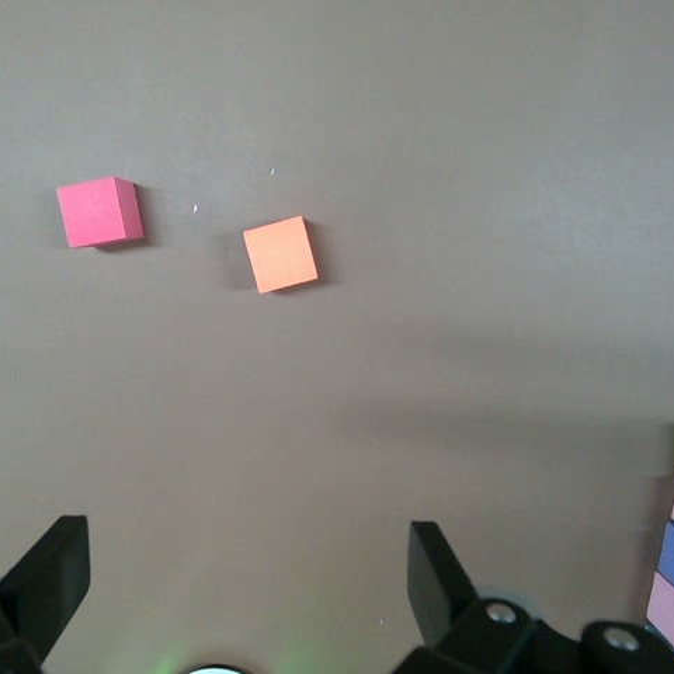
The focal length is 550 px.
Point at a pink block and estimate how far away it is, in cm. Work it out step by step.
Pixel: (100, 209)
Edges: (64, 219), (137, 205)
Span in the image = sqrt((137 - 64)**2 + (219 - 205)**2) = 74 px
True span ~ 7.4 cm
Depth = focal length * true span / span in the image = 550 * 7.4 / 74 = 55.0 cm
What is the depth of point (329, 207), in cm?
58.0
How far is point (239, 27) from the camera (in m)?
0.553
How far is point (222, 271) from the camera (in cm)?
59.8
